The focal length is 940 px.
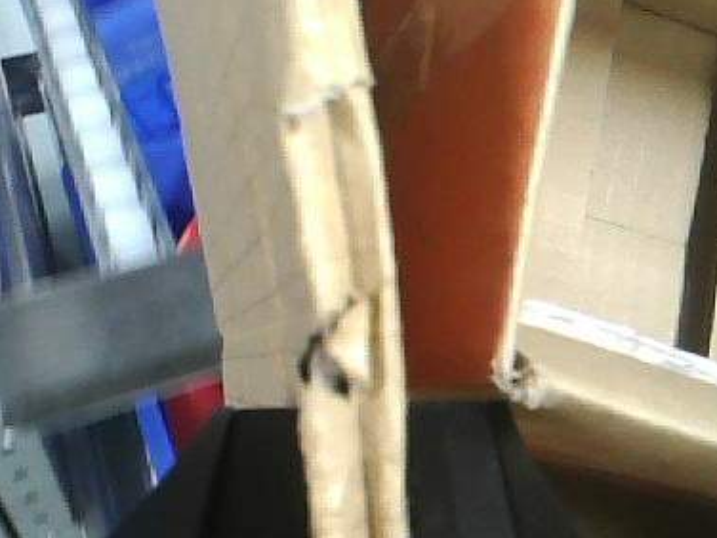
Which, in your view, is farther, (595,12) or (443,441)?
(595,12)

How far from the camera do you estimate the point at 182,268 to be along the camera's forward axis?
17.12 inches

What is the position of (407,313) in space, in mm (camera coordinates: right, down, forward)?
(7, 6, 130)

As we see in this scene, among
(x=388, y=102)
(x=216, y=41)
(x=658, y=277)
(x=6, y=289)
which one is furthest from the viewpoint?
(x=6, y=289)

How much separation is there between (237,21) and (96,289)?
1.214ft

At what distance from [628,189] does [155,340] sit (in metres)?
0.24

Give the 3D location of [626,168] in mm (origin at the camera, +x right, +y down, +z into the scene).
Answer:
(91, -34, 319)

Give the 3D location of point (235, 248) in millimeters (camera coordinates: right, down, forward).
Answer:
(-15, -2, 114)

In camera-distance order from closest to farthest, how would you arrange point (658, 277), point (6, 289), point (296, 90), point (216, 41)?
point (296, 90) < point (216, 41) < point (658, 277) < point (6, 289)

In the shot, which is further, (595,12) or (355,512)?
(595,12)

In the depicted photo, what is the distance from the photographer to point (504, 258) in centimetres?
11.4

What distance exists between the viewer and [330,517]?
0.08 meters

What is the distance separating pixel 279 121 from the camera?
0.08 meters

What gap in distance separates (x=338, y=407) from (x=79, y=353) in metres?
0.40

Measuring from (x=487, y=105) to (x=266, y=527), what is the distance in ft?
0.19

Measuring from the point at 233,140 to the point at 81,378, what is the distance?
37.9 centimetres

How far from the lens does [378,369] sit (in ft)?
0.26

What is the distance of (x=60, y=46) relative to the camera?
61.1cm

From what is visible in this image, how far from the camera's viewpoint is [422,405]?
0.10 metres

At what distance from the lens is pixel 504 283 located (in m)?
0.11

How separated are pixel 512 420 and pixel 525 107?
0.126 feet

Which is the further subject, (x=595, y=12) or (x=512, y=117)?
(x=595, y=12)

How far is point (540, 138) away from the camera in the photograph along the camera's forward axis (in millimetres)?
115
